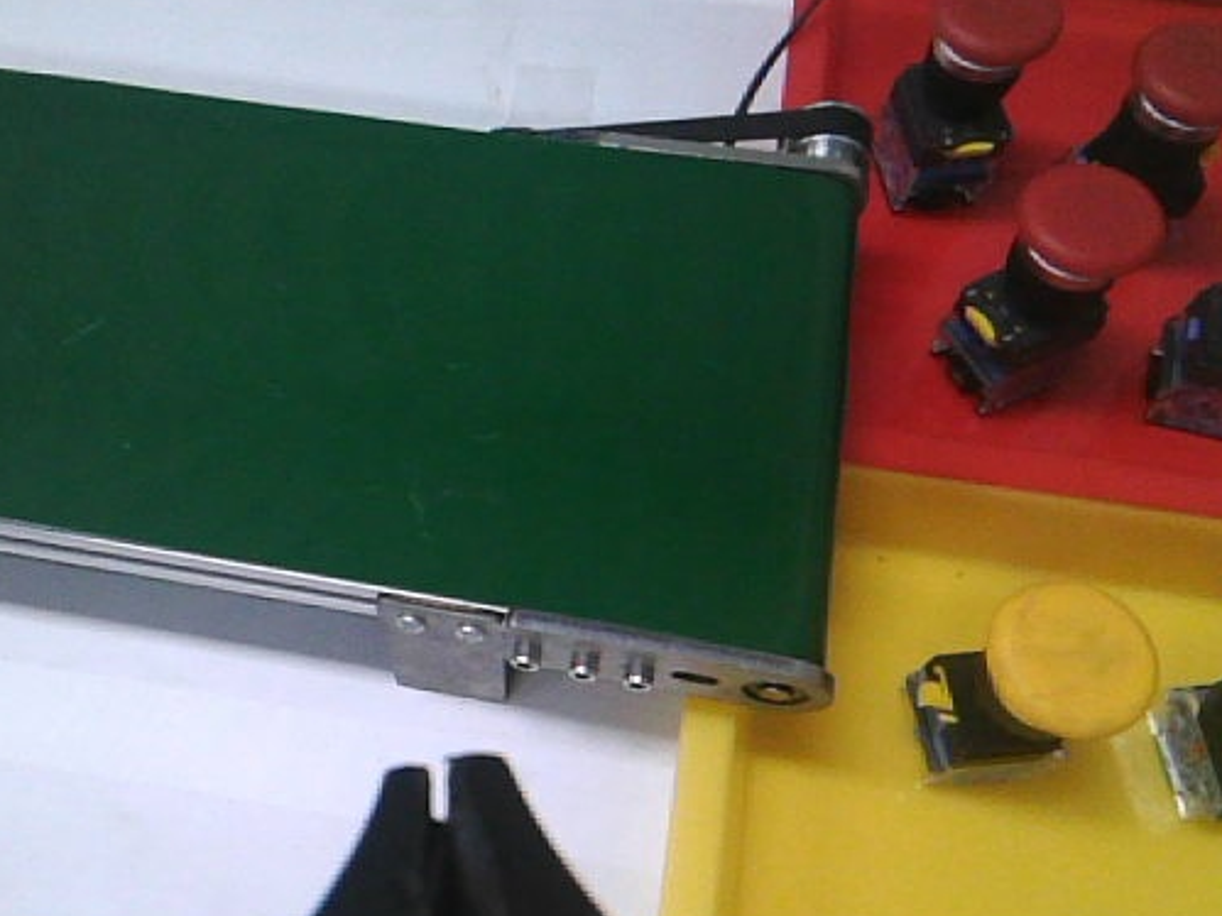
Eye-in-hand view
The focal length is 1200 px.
From the lens, the red tray @ (1083,439) is about 386 mm away.
For the yellow button @ (1071,660), the width is 37 mm.
The z-distance from the camera to the yellow button @ (1071,660) is 281 mm.
